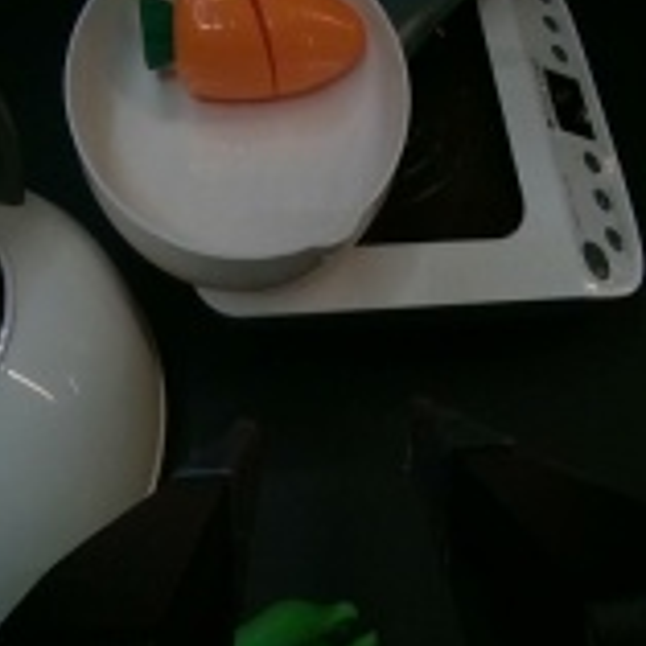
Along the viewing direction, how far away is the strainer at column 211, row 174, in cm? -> 23.6 cm
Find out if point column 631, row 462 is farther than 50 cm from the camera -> nope
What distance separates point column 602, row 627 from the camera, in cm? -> 7.1 cm
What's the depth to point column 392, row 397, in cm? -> 25.2 cm
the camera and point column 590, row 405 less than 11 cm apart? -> nope
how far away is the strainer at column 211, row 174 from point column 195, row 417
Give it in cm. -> 6.7 cm
